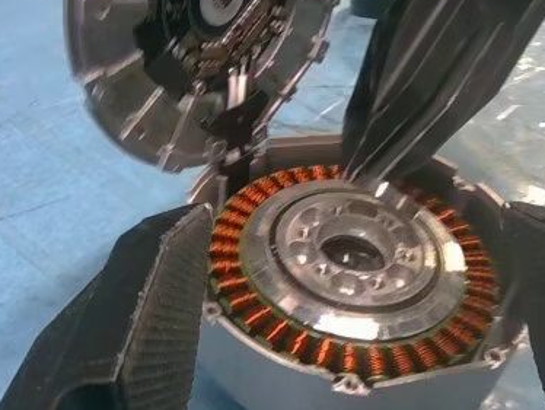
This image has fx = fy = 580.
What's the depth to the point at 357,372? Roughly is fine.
12 centimeters

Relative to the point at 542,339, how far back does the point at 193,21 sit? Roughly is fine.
5 centimeters

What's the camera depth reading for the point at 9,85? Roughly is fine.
26 centimeters

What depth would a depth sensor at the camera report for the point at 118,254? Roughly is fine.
8 centimeters

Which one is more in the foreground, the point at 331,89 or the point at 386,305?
The point at 386,305

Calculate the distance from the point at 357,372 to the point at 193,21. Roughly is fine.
9 centimeters

